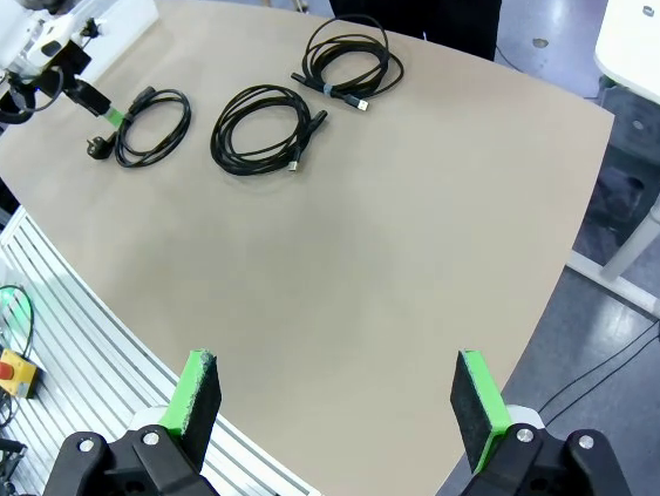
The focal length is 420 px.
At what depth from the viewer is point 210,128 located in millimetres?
625

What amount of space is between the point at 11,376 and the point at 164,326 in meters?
0.443

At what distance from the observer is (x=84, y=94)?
0.545 metres

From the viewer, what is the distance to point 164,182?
1.970ft

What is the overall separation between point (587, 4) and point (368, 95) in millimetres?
2099

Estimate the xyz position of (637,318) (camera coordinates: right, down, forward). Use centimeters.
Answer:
(99.1, 22.3, 111.5)

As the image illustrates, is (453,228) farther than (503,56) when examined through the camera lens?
No

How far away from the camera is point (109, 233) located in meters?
0.586

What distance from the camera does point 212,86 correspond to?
2.199ft

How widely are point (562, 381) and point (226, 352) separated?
1078mm

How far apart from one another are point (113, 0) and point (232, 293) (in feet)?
2.905

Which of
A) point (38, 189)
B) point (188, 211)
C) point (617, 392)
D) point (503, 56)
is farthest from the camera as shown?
point (503, 56)

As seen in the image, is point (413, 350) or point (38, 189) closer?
point (413, 350)

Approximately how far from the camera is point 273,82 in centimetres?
63.7

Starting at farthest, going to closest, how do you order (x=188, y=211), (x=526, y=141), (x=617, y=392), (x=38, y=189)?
(x=617, y=392) → (x=38, y=189) → (x=188, y=211) → (x=526, y=141)

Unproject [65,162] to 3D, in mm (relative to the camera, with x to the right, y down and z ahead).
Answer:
(-506, -165, 698)

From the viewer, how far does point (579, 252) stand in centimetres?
126.5

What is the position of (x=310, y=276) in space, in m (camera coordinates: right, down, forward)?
(-0.022, 0.032, 0.483)

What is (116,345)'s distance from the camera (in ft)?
2.212

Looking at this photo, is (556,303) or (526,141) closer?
(526,141)

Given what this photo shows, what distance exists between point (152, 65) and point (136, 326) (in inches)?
21.26

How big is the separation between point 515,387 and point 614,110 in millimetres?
869

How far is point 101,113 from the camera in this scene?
1.897 feet
